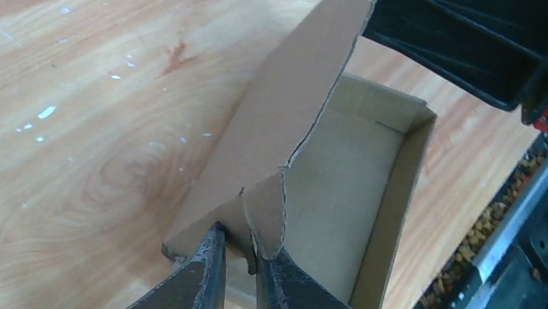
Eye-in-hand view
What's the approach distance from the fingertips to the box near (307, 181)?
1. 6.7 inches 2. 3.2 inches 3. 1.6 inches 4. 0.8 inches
2
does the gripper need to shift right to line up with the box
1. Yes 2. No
1
